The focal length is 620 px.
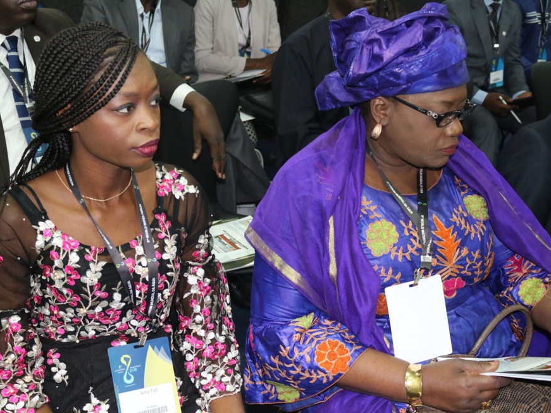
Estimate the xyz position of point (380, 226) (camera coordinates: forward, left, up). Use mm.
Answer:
(1704, -286, -55)

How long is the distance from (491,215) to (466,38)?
2949 mm

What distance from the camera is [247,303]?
310 centimetres

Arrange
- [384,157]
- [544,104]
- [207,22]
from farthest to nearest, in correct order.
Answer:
1. [207,22]
2. [544,104]
3. [384,157]

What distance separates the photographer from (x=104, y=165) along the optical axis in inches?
61.7

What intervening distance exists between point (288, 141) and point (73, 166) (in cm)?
190

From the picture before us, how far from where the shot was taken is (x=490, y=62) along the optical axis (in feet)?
15.0

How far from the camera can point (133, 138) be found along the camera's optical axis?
1.45 metres

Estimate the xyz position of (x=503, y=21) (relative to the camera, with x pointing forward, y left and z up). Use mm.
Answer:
(4639, -1689, 1367)

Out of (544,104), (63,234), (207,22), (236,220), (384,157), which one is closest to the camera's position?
(63,234)

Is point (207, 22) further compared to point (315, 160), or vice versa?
point (207, 22)

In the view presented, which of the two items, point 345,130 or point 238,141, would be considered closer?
point 345,130

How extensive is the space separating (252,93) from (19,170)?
2940mm

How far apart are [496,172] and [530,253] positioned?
0.26 m

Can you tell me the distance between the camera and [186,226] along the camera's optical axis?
1.68m

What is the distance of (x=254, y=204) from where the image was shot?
121 inches

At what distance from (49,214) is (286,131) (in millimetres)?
1996

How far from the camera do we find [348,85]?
169 centimetres

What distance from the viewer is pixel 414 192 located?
180 cm

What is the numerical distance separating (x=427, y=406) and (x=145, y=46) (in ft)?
11.4

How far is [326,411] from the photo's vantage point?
1.69m

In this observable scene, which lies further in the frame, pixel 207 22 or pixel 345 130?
pixel 207 22

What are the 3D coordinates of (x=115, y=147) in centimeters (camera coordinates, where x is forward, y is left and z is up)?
(147, 38, 14)
